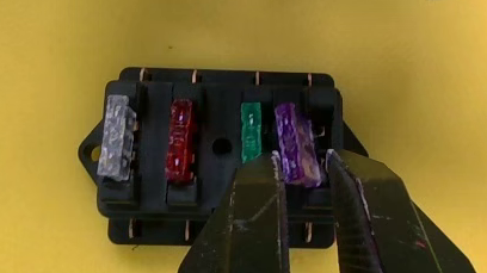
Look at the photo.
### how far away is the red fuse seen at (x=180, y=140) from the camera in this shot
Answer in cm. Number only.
12.1

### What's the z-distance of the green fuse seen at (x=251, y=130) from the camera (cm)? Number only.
12.4

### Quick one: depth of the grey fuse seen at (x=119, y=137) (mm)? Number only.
116

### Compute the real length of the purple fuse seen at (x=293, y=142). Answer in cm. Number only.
2.2

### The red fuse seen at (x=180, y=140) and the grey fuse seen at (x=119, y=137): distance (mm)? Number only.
15

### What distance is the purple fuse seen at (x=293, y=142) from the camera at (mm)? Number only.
119

